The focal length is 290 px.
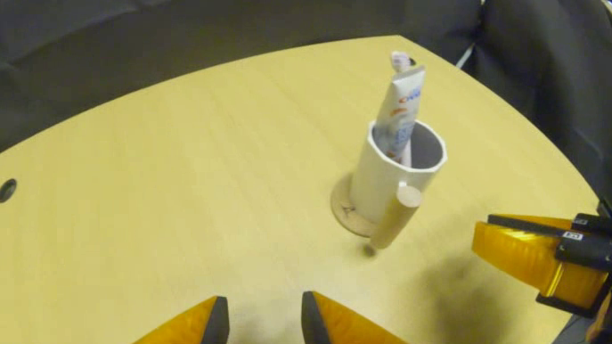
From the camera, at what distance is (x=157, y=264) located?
1.048 feet

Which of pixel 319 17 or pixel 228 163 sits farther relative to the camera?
pixel 319 17

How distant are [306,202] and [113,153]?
373mm

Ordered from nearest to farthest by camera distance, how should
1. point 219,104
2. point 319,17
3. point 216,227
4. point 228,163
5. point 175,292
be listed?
1. point 175,292
2. point 216,227
3. point 228,163
4. point 219,104
5. point 319,17

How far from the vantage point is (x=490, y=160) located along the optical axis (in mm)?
463

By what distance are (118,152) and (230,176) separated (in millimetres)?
239

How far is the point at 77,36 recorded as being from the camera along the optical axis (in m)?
0.398

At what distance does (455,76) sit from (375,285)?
68.1 centimetres

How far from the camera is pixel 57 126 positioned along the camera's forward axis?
493mm

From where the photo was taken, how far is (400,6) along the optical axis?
664mm

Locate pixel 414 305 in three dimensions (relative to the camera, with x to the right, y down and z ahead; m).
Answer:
(0.138, 0.175, 0.289)

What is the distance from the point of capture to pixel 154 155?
44.7cm

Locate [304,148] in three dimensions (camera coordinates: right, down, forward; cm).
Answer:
(-0.2, -4.4, 46.9)

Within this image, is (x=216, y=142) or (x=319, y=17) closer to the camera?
(x=216, y=142)

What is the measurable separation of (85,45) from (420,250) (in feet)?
2.505

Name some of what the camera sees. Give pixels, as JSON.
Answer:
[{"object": "round coaster", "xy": [347, 212]}]

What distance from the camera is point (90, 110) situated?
0.527 meters

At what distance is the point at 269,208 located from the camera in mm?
388
